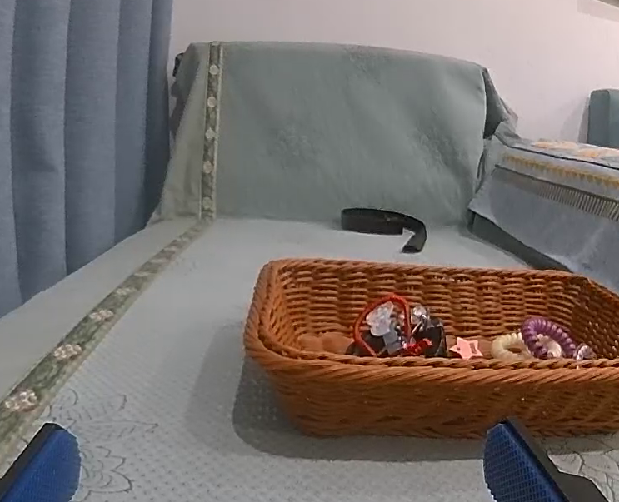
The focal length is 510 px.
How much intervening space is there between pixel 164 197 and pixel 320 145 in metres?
0.39

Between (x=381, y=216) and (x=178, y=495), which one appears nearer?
(x=178, y=495)

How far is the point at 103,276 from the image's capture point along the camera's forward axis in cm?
63.9

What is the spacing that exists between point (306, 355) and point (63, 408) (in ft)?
0.57

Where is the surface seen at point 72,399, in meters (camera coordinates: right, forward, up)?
(-0.159, 0.309, -0.098)

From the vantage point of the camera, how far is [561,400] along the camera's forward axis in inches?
10.48

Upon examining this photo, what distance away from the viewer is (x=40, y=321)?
45.7 cm

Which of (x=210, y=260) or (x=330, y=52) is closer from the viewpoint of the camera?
(x=210, y=260)

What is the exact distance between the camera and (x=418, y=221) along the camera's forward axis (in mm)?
1144

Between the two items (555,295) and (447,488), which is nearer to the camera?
(447,488)

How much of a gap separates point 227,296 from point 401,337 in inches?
10.33

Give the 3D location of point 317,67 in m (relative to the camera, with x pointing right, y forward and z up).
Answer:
(0.024, 1.219, 0.455)

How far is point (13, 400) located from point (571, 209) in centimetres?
83.7

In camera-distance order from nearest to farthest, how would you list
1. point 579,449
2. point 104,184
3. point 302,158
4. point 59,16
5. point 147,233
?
point 579,449 → point 59,16 → point 104,184 → point 147,233 → point 302,158

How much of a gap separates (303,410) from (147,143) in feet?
3.60

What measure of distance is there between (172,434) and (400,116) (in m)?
1.08

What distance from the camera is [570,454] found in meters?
0.26

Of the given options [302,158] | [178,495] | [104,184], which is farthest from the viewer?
[302,158]

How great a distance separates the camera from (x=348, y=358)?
24.9 cm

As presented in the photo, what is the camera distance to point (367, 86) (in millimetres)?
1219

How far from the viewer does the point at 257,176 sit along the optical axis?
1.20m

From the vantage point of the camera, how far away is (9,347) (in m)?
0.39

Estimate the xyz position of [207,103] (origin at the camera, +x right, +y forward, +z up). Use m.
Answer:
(-0.245, 1.208, 0.364)
